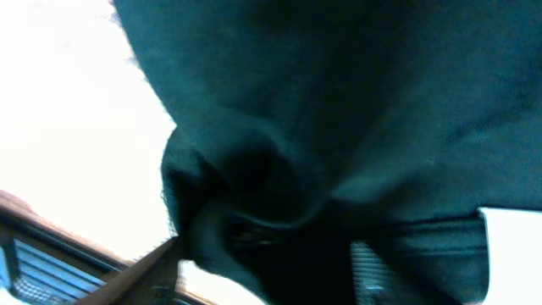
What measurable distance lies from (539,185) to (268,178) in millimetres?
123

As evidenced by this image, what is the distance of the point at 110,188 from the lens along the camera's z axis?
19.8cm

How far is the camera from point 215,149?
136 mm

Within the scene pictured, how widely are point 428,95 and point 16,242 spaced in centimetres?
34.1

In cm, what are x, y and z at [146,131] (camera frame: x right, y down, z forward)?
(-7.4, -1.2, 16.6)

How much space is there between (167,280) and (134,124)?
0.113 meters

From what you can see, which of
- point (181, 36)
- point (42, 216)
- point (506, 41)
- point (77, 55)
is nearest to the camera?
point (506, 41)

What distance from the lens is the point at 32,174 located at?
0.694 ft

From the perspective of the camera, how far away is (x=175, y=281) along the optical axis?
88 mm

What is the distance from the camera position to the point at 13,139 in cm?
19.8

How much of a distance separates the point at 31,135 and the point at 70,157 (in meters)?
0.031

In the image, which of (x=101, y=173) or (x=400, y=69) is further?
(x=101, y=173)

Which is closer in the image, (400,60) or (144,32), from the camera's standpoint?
(400,60)

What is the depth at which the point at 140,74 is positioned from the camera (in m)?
0.149

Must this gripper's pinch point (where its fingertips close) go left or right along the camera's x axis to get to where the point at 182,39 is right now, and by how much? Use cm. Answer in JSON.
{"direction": "left", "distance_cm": 4.0}

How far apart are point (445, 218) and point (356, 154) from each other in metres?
0.059

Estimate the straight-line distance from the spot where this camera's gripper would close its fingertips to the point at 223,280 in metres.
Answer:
0.144

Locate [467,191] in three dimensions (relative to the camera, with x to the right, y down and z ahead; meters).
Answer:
(0.096, 0.019, 0.130)

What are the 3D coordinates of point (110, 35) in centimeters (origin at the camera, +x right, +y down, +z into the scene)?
(-8.2, -6.0, 14.2)

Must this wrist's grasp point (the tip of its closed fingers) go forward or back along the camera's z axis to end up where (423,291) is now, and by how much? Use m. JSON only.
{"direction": "back", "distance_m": 0.036}

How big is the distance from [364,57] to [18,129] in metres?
0.231

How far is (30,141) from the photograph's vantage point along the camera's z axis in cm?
19.4

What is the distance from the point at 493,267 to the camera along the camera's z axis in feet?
0.483

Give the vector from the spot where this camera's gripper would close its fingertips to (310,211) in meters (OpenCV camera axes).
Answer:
(0.021, -0.006, 0.040)

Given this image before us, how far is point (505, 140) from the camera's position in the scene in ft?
0.384

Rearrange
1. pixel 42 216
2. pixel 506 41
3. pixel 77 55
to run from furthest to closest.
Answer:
1. pixel 42 216
2. pixel 77 55
3. pixel 506 41
